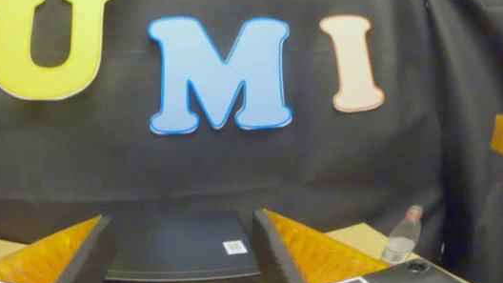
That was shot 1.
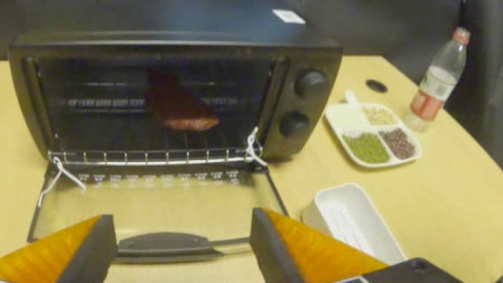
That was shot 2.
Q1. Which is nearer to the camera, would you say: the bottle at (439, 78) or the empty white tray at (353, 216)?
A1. the empty white tray

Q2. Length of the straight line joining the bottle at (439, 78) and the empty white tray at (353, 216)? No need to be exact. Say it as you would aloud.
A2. thirty-two centimetres

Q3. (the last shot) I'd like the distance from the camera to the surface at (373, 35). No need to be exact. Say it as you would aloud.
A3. seventy-seven centimetres

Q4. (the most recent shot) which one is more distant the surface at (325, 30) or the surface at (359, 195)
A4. the surface at (325, 30)

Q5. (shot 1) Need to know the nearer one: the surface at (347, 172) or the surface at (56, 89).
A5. the surface at (56, 89)

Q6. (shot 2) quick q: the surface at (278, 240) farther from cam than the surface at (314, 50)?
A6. no

